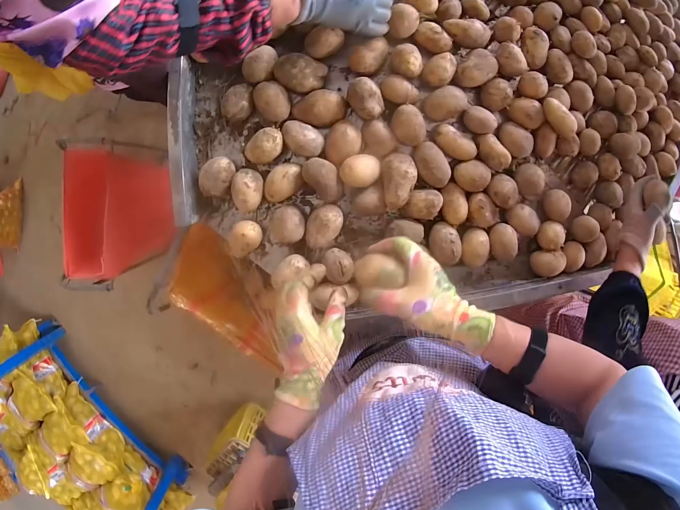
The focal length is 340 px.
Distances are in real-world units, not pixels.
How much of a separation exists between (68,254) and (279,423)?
69.1cm

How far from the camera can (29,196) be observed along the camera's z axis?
4.267 feet

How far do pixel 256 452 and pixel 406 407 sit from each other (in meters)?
0.202

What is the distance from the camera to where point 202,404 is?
1.444 metres

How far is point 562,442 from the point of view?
0.186 m

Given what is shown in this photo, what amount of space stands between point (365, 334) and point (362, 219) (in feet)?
0.706

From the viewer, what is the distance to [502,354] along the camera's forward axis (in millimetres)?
313

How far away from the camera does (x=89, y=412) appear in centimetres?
120.7

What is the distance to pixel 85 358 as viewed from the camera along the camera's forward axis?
139.6 centimetres

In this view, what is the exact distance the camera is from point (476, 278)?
19.78 inches

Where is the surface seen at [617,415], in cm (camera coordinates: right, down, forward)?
(22.7, 12.4, 17.7)

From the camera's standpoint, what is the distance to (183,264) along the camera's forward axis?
0.771 m

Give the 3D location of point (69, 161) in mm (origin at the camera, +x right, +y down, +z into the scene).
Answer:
(-636, -234, 581)

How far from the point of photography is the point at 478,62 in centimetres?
39.3

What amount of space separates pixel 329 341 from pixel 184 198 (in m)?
0.304

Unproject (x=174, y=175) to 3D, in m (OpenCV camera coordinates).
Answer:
(-0.245, -0.122, 0.449)

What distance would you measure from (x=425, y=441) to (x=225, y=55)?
44.7cm
